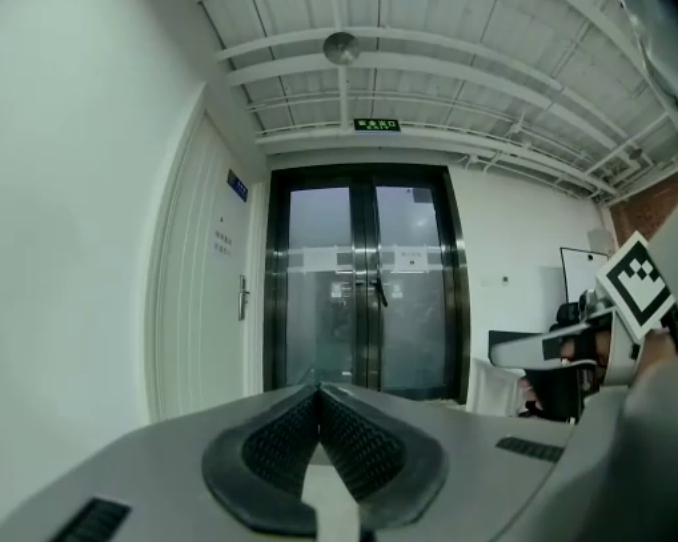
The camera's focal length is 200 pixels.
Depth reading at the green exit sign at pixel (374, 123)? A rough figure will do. It's roughly 1284 mm from the lens.
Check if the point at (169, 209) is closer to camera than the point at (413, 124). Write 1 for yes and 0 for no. 1
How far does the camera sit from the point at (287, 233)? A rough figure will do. Somewhere near 1968 mm.
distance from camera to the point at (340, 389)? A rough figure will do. 94 mm.
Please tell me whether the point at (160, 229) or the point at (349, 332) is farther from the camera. That would be the point at (349, 332).
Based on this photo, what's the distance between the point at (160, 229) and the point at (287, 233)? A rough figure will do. Around 1389 mm.
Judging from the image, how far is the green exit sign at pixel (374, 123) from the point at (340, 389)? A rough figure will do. It comes to 1654 mm.
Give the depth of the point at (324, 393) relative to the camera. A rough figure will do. 92 mm, roughly.
